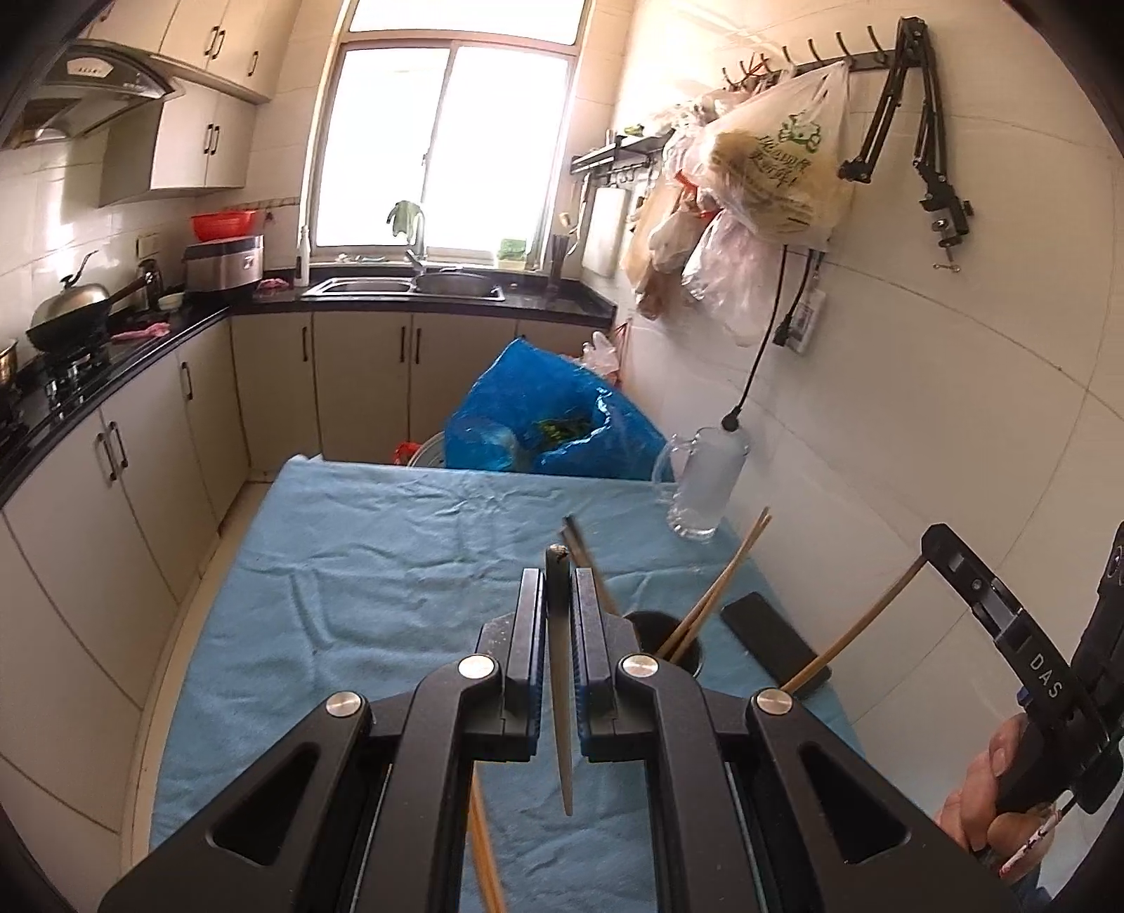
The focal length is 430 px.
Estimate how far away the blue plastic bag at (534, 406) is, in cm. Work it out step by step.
Real size ≈ 38.1 cm
Edges: (463, 402), (643, 414)
Size in pixels = √((643 − 463)² + (414 − 402)²) = 180 px
Distance from the camera = focal length × real size / size in pixels = 430 × 38.1 / 180 = 91.0 cm
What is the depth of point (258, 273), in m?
1.21
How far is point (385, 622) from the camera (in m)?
0.40
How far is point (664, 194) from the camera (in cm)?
94.6
